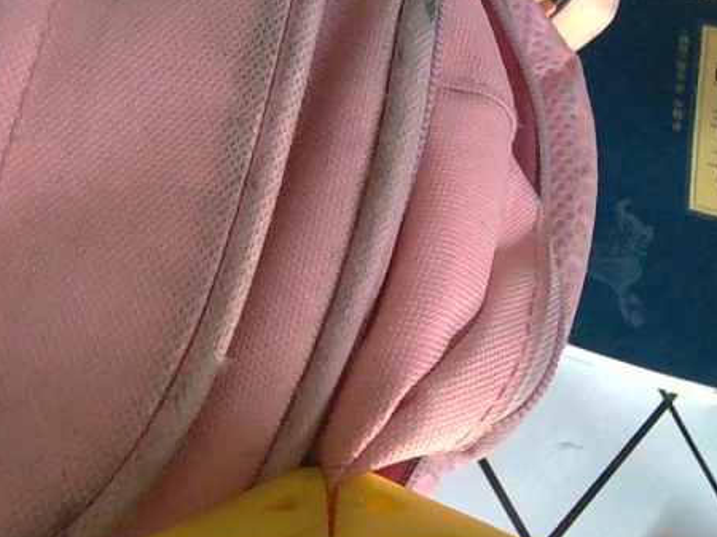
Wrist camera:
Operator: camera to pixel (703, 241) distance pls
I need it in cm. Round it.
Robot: Maybe 28 centimetres.
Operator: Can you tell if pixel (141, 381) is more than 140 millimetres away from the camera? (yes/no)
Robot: No
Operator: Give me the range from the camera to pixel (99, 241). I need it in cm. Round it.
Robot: Depth: 8 centimetres.
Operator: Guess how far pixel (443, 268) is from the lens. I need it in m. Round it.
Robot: Somewhere near 0.09 metres.
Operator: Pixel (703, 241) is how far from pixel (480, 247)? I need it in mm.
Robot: It's about 222 millimetres.
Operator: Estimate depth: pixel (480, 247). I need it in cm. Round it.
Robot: About 10 centimetres from the camera.
